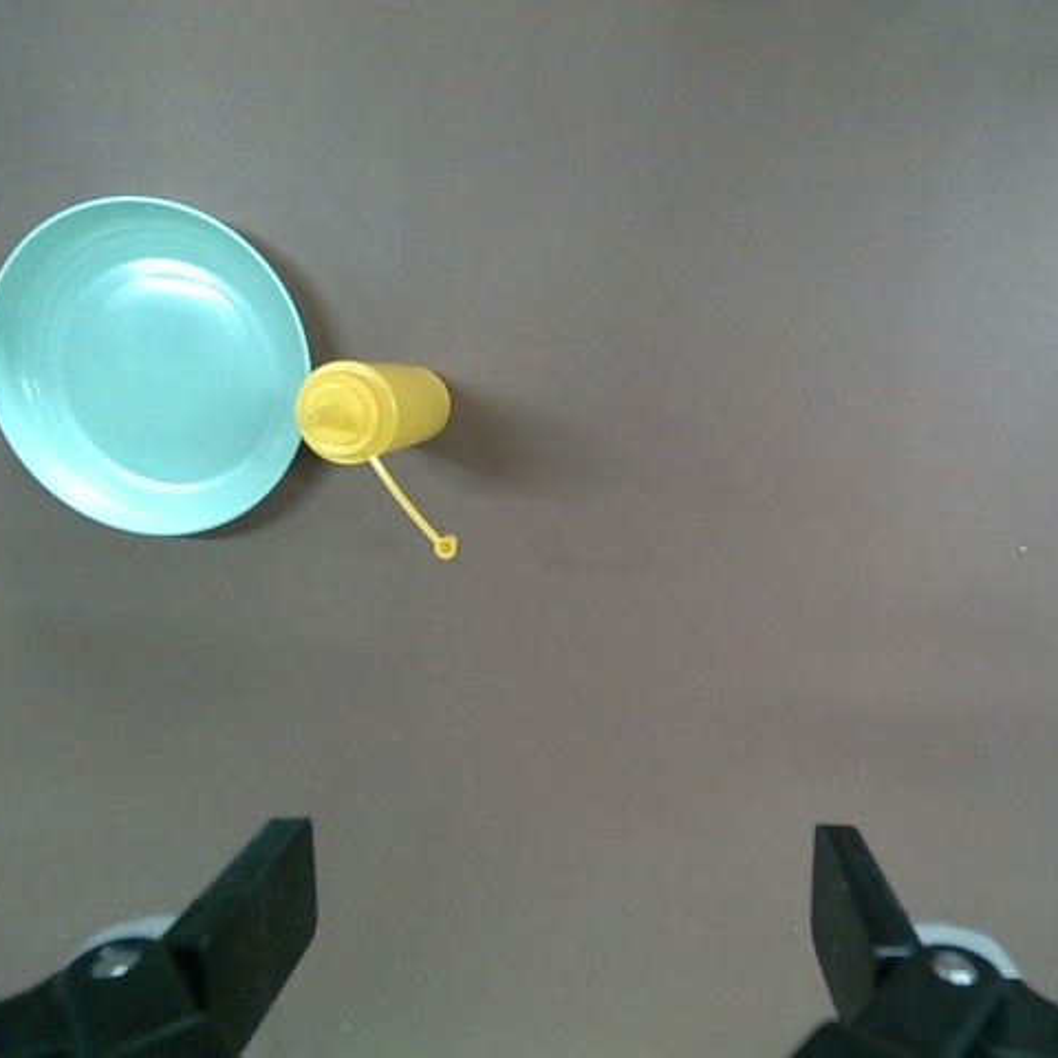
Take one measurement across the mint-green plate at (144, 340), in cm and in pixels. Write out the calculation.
Physical size ~ 19.8 cm
Opposite edges: (120, 527), (168, 200)
Size in pixels = sqrt((168 - 120)**2 + (527 - 200)**2) = 331 px
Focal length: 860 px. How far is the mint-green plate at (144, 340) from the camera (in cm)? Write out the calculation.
Depth = focal length * physical size / size in pixels = 860 * 19.8 / 331 = 51.4 cm
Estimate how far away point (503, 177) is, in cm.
50.4
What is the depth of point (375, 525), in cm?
54.5
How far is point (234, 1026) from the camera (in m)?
0.120
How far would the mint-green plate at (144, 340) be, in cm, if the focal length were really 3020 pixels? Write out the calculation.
Depth = focal length * physical size / size in pixels = 3020 * 19.8 / 331 = 180.7 cm
